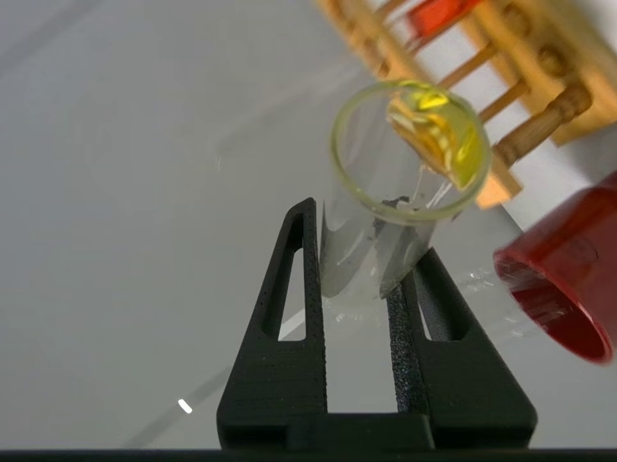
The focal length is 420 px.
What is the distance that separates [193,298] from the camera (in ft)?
1.404

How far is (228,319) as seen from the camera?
1.399ft

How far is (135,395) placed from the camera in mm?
431

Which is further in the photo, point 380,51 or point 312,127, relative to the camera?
point 312,127

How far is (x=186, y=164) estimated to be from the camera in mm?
430

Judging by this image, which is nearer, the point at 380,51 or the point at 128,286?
the point at 380,51

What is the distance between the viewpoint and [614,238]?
0.684ft

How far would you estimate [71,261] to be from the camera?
0.432m

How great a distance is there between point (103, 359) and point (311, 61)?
377 mm

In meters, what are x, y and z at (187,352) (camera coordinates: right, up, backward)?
(-0.124, -0.125, -0.428)

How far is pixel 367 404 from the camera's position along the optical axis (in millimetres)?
421

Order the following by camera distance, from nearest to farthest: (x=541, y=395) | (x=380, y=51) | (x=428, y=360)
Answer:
(x=428, y=360) < (x=380, y=51) < (x=541, y=395)

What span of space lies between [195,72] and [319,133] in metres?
0.145

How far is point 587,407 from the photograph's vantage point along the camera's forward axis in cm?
41.2

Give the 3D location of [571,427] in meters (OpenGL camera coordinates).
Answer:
(0.264, -0.198, -0.412)

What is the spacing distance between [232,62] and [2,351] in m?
0.387

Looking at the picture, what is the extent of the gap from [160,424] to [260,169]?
28.4 centimetres

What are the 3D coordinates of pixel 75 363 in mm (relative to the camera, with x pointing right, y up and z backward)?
(-243, -138, -434)

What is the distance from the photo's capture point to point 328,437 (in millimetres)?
61

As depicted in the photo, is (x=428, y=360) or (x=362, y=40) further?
(x=362, y=40)

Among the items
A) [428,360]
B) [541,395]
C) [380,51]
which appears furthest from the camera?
[541,395]

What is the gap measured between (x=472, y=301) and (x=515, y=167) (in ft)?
0.477

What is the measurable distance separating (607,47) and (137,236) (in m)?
0.409
